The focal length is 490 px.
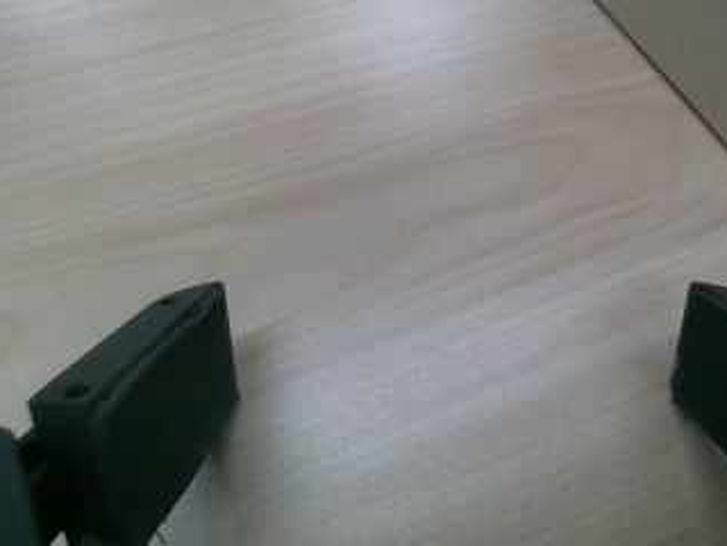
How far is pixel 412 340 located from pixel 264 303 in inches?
1.73

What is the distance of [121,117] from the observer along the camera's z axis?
18.3 centimetres

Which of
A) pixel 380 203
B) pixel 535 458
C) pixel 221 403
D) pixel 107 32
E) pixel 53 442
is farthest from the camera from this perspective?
pixel 107 32

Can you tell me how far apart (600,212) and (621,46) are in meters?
0.082

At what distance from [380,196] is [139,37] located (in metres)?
0.126

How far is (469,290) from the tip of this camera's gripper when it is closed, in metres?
0.032

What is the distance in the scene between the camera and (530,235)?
0.148 m

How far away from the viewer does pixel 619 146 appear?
16.1 cm

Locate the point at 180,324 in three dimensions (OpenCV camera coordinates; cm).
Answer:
(-3.1, 0.9, 8.6)

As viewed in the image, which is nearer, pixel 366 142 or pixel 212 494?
pixel 212 494

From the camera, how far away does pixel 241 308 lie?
5.71 inches

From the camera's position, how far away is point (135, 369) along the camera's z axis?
74 mm

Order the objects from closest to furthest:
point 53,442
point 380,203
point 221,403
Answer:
point 53,442 < point 221,403 < point 380,203

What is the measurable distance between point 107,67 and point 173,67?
2.6 cm

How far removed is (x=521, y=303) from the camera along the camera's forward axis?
13.8 cm

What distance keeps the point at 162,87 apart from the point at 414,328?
0.133 meters

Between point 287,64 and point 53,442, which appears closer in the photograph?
point 53,442

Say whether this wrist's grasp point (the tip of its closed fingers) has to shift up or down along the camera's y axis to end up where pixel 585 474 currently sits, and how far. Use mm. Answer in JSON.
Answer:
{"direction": "down", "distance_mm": 42}

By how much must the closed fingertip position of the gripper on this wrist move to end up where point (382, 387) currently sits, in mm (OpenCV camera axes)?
(-13, 23, 18)

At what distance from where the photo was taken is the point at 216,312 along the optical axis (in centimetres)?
9.5

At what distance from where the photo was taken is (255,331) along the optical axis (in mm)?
141

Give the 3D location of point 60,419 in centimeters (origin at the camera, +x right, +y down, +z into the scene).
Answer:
(-3.8, 1.9, 6.5)

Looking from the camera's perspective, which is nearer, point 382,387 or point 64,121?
point 382,387

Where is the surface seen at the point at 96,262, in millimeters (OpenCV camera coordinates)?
(-81, -3, 156)

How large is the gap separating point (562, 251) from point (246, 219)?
98 millimetres

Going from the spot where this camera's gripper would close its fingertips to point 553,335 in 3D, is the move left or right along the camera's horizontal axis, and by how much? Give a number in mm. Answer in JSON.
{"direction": "right", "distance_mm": 34}

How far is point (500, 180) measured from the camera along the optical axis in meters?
0.158
